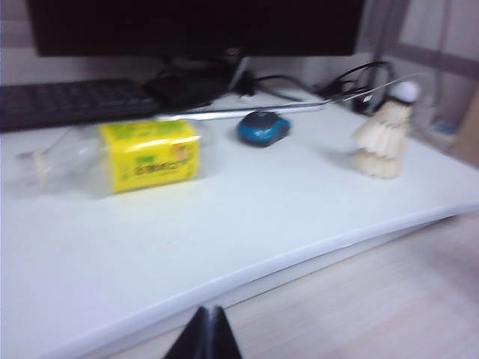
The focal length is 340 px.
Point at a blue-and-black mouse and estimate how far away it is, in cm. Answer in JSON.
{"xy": [262, 127], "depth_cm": 44.7}
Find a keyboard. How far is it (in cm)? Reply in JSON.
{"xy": [46, 105], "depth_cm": 42.8}
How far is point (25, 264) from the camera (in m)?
0.241
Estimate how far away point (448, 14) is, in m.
0.719
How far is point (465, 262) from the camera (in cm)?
39.1
